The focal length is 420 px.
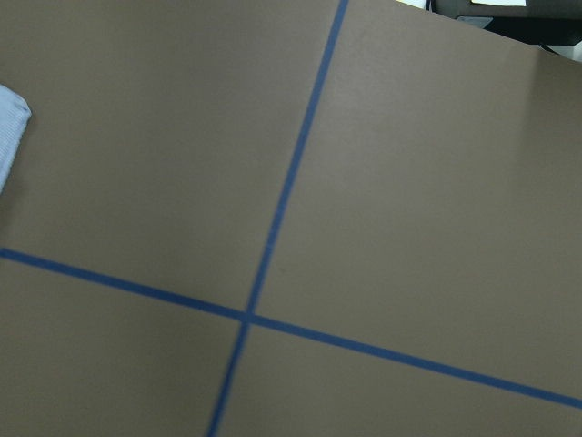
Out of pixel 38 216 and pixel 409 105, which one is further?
pixel 409 105

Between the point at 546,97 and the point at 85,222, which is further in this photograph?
the point at 546,97

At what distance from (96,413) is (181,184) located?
23.9 centimetres

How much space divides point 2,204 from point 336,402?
39.3 centimetres

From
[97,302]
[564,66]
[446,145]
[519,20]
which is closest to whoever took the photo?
[97,302]

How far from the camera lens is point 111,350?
1.359ft

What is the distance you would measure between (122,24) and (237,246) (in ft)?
0.89

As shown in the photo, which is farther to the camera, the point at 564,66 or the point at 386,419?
the point at 564,66

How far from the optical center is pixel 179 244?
43.5 cm

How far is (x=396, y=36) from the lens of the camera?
1.624 ft

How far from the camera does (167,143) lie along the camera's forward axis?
1.465 feet

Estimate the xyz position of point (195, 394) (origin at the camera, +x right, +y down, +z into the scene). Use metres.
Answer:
(-0.097, 0.177, 0.420)

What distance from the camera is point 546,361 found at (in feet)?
1.54

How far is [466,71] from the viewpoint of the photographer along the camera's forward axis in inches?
19.70

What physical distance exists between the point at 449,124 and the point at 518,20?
0.21m

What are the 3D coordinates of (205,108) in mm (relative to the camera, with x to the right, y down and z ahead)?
(-94, -117, 456)

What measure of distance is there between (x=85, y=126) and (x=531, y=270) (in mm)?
515

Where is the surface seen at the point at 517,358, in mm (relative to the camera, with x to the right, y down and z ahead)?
(250, 156, 465)

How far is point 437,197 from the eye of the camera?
0.48 metres

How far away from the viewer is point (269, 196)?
453 mm

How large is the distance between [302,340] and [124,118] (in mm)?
299

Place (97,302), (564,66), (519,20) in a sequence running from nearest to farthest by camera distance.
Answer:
1. (97,302)
2. (564,66)
3. (519,20)

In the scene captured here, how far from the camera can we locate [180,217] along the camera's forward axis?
43.8cm
